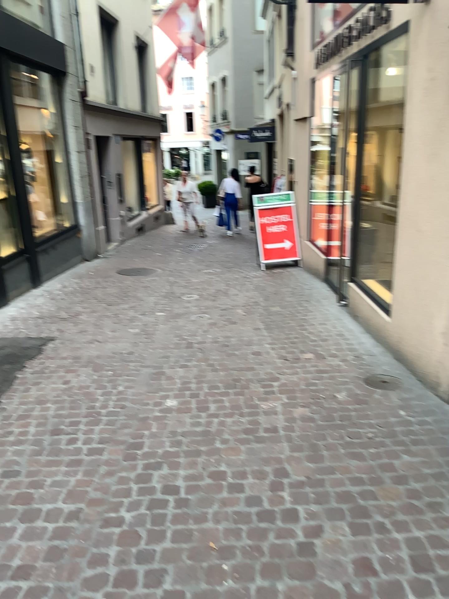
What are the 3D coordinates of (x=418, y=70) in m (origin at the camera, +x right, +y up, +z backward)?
(1.24, 1.41, -3.15)

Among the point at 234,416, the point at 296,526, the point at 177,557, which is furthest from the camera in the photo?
the point at 234,416

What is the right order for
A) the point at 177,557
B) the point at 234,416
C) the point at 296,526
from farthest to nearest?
the point at 234,416 → the point at 296,526 → the point at 177,557

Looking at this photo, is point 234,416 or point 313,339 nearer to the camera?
point 234,416

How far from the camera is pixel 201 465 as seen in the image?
2.61 metres

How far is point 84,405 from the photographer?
3359mm

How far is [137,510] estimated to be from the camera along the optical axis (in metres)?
2.28

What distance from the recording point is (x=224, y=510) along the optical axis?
2254mm

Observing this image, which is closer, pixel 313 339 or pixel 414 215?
pixel 414 215

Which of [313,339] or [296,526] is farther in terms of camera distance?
[313,339]

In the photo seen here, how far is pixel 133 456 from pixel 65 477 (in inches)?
14.3

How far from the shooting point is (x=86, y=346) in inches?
178

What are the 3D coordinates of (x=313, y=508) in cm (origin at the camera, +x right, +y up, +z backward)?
(40, -97, -224)

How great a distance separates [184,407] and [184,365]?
2.47ft

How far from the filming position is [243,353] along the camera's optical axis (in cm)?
423

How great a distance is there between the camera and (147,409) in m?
3.27

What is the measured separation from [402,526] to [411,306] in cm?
176

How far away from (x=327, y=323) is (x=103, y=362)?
85.8 inches

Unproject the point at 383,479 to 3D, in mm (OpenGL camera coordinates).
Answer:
(776, -905, -2410)

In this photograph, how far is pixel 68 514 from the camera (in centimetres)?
227

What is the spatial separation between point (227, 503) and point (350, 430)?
0.94 metres

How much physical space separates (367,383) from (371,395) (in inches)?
7.7

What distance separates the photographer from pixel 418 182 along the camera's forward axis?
3.32m
